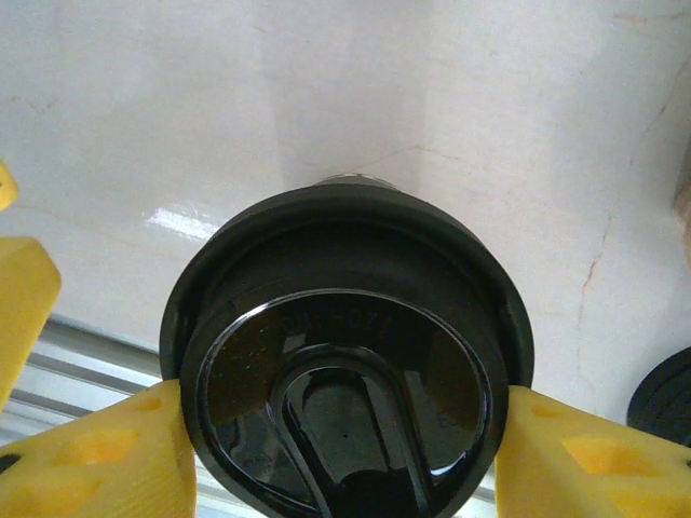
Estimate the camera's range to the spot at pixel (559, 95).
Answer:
The spot at pixel (559, 95) sits about 175 mm away.
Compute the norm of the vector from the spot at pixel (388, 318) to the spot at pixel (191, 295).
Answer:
Approximately 45 mm.
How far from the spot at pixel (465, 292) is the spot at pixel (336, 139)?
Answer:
approx 118 mm
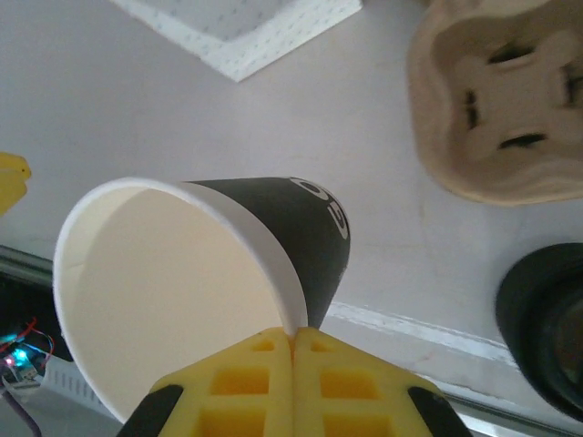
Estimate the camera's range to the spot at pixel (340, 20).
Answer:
The spot at pixel (340, 20) sits about 259 mm away.
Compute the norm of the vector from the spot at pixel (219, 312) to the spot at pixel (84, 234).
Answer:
Approximately 62 mm.
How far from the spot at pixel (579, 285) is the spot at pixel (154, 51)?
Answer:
approx 357 mm
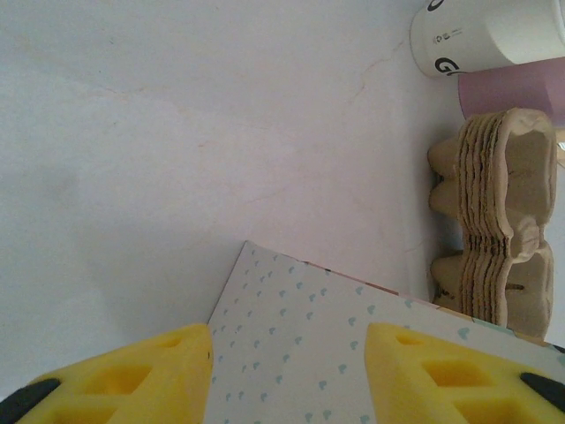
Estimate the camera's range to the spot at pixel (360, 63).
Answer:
The spot at pixel (360, 63) sits about 267 mm away.
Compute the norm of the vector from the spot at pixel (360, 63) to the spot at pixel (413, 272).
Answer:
Approximately 191 mm.
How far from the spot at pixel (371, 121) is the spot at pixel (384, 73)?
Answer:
approx 43 mm
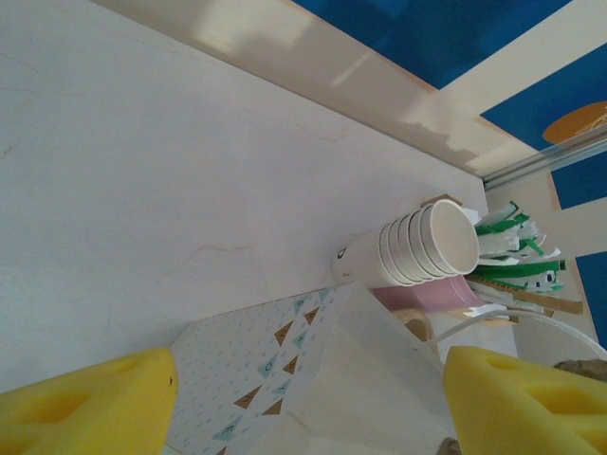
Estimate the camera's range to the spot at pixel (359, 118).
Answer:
The spot at pixel (359, 118) sits about 719 mm away.
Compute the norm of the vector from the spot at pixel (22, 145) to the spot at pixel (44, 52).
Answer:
Approximately 117 mm.
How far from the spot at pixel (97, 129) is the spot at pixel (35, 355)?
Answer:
approx 239 mm
